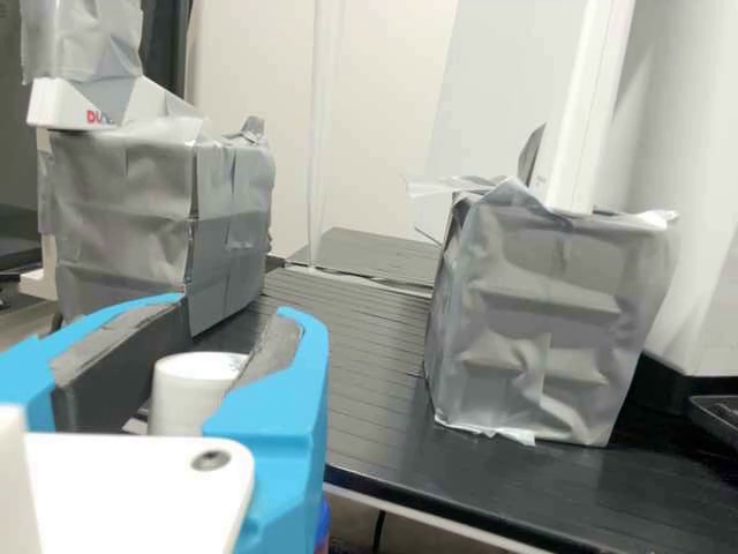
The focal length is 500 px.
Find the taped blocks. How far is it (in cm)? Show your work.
Location: (543, 322)
Edge pixels: (519, 441), (566, 212)
Size in the image = √((566 - 519)² + (441 - 212)²) = 234 px
Actual size ≈ 11.2 cm
Distance from the camera = focal length · actual size / size in the image = 500 · 11.2 / 234 = 23.9 cm
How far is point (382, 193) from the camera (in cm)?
104.6
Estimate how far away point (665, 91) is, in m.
0.27
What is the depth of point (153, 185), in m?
0.27
